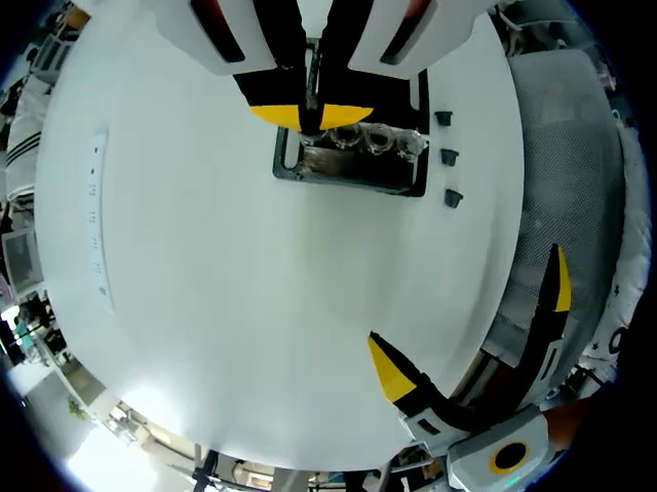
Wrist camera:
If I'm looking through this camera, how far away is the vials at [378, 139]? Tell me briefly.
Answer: The depth is 0.135 m.
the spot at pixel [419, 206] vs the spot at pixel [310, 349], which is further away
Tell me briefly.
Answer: It would be the spot at pixel [310, 349].
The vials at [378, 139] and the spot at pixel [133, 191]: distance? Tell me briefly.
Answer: The distance is about 0.278 m.
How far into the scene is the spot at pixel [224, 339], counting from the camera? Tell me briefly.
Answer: It's roughly 0.223 m from the lens.
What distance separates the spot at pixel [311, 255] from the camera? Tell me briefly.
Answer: I'd say 0.201 m.
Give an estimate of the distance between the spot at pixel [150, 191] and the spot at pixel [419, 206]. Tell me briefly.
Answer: About 0.292 m apart.
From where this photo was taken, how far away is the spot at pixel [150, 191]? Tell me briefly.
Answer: Roughly 0.197 m.
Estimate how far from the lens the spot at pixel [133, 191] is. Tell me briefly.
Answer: Looks like 0.197 m.
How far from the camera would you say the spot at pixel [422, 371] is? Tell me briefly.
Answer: Depth: 0.223 m.
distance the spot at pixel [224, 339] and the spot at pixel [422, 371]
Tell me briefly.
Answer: Roughly 0.259 m.
